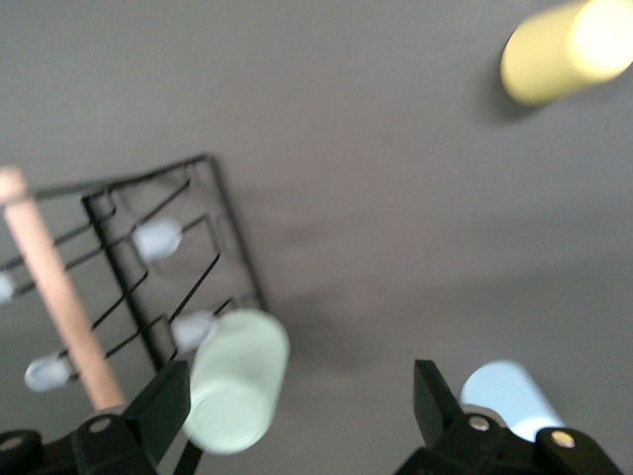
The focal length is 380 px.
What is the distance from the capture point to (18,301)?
1.273 ft

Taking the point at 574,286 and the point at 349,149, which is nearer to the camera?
the point at 349,149

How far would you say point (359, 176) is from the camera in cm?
37.5

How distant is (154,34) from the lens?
13.45 inches

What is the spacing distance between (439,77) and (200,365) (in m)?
0.323

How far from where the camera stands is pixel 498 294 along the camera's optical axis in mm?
407

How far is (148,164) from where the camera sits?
366mm

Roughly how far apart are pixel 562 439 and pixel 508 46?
1.166 ft

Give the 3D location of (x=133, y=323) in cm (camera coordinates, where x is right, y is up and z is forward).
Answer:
(-19.4, -8.8, 39.6)

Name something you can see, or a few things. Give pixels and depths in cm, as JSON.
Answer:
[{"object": "yellow cup", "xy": [559, 50], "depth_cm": 29.0}, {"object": "blue cup", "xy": [504, 395], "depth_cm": 38.5}, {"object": "rack", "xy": [223, 228], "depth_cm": 38.1}, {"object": "green cup", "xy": [238, 380], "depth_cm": 24.0}]

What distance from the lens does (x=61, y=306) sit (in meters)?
0.201

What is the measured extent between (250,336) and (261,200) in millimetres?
140

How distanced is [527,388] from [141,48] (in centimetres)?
50.1

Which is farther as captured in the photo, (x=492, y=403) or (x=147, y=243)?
(x=492, y=403)

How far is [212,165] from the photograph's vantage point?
368 mm

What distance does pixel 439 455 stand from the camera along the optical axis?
8.6 centimetres

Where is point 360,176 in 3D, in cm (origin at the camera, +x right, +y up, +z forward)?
(4.0, 6.1, 37.5)

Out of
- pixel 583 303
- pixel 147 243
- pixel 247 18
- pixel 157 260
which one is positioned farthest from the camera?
pixel 583 303
